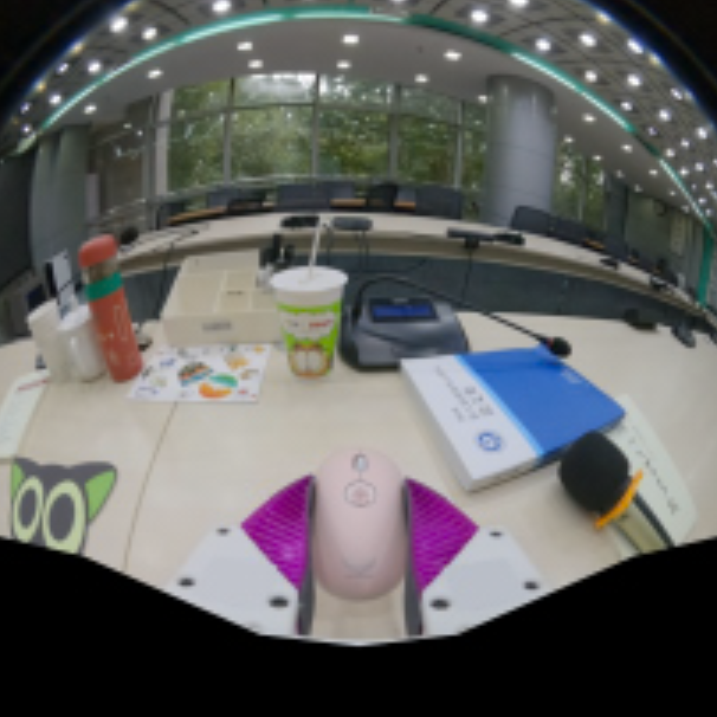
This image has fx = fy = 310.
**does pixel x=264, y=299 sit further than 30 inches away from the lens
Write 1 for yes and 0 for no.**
0

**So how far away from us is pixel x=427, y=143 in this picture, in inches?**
168.1 inches

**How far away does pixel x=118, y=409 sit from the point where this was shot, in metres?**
0.328 metres

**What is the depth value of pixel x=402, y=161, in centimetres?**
441.0 centimetres

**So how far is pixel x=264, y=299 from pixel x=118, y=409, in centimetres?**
28.9 centimetres

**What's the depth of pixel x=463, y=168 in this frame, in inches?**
179.6 inches

